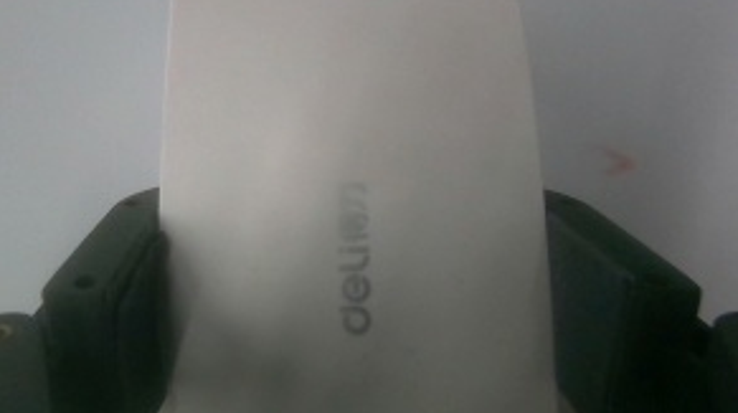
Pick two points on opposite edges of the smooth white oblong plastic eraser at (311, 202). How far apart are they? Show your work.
Real size ≈ 5.8 cm
Edge pixels: (161, 202), (541, 202)
Size in the image = 541 − 161 = 380 px
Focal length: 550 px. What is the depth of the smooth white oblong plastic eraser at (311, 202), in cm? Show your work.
Distance from the camera = focal length × real size / size in the image = 550 × 5.8 / 380 = 8.4 cm
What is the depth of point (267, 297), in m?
0.080
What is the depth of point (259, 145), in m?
0.084
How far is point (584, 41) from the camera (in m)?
0.115
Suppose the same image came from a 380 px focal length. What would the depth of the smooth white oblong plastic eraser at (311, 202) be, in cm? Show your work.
Distance from the camera = focal length × real size / size in the image = 380 × 5.8 / 380 = 5.8 cm
